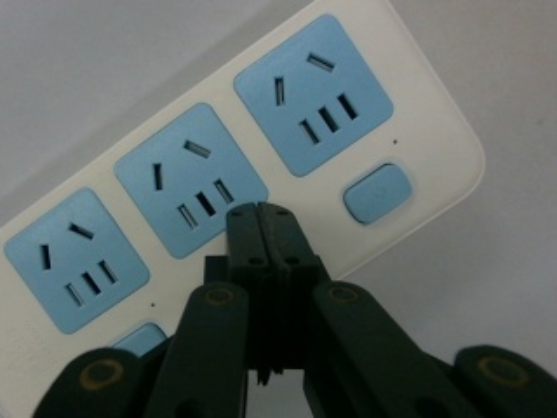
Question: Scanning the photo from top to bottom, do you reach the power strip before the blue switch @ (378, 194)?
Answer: yes

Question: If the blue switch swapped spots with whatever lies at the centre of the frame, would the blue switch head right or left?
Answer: left

